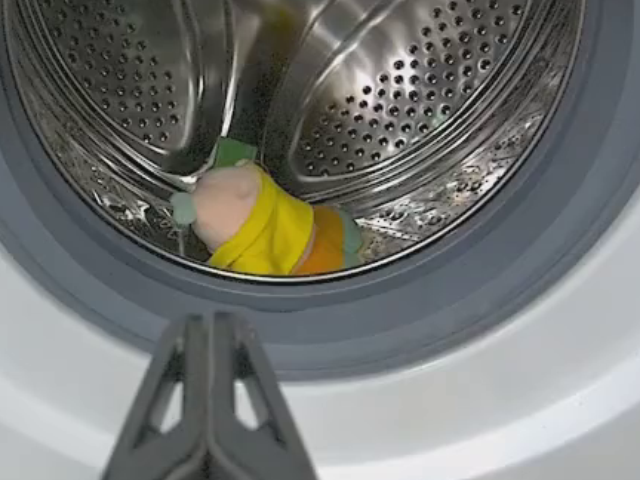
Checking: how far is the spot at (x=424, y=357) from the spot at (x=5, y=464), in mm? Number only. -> 266
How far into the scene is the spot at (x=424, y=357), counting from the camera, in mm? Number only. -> 417
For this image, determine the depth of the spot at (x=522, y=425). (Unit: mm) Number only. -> 436
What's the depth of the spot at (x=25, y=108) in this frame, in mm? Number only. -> 396
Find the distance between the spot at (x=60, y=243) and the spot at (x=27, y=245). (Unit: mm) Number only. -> 17
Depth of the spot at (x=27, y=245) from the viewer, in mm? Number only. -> 378
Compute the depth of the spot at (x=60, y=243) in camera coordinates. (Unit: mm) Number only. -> 382
